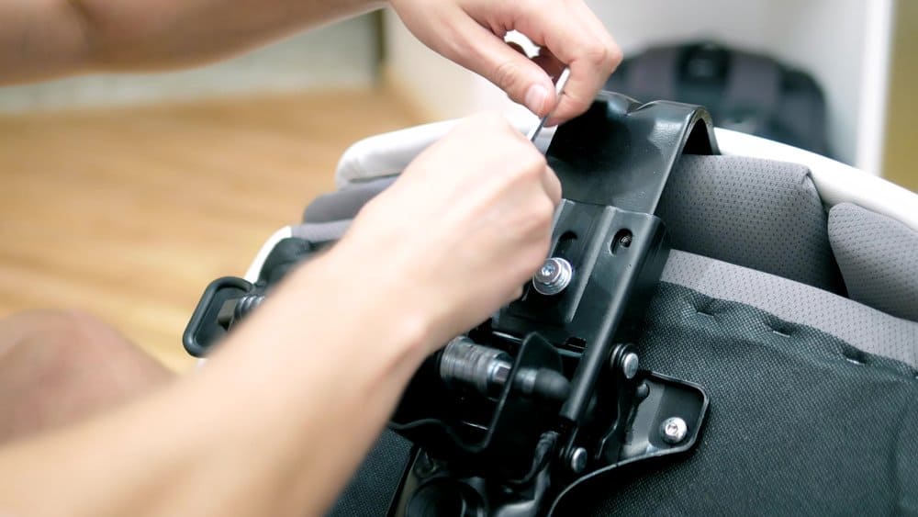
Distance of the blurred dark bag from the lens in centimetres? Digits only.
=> 159.0
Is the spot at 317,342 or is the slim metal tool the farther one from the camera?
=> slim metal tool
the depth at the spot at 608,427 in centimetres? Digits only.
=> 79.9
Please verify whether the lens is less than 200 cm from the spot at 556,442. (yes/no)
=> Yes.
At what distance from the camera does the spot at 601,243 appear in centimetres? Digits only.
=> 82.1
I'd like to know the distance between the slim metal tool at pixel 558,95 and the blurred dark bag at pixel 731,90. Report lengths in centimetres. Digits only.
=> 79.9
